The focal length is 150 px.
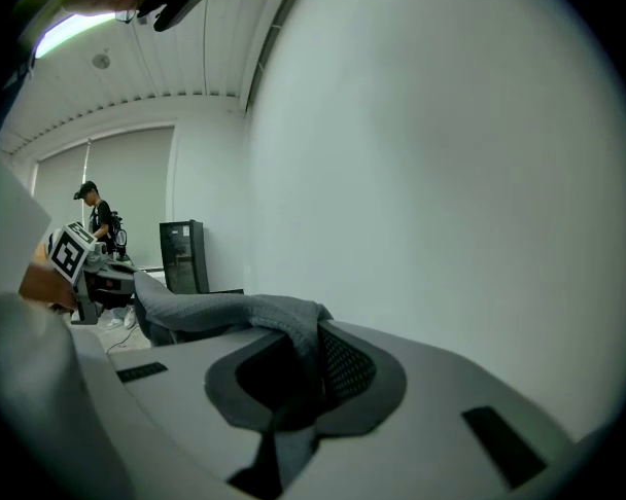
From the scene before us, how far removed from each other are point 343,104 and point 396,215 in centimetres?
39.3

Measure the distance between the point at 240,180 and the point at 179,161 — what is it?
2.945 ft

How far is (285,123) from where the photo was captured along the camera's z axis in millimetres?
716

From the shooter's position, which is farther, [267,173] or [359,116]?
[267,173]

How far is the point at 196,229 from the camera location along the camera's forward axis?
1.477 m

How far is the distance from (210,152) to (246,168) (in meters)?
0.618

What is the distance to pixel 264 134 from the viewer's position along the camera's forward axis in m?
1.079

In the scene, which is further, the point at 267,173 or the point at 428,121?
the point at 267,173

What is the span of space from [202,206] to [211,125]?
3.854ft

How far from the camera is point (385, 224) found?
1.078 ft

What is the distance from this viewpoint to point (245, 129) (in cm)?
174.0

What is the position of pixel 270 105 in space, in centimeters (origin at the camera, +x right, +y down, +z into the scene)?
(-33.1, -113.8, 93.0)

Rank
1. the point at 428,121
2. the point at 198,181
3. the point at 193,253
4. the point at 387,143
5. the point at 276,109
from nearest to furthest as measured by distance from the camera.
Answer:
the point at 428,121 → the point at 387,143 → the point at 276,109 → the point at 193,253 → the point at 198,181

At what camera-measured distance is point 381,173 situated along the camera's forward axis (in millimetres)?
321

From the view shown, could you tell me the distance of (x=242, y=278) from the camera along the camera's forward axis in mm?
2080

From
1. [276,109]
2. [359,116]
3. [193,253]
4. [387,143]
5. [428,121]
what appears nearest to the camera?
[428,121]

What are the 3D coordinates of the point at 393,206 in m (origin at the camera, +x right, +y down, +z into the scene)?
(0.174, -0.094, 0.308)

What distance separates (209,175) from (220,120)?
83.7 centimetres

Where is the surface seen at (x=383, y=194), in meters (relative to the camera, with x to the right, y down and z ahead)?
(0.160, -0.124, 0.324)

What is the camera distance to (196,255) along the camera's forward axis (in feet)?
4.851

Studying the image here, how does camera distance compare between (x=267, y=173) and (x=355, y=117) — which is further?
(x=267, y=173)

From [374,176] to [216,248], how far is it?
2.111m

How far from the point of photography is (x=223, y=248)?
1.920 m
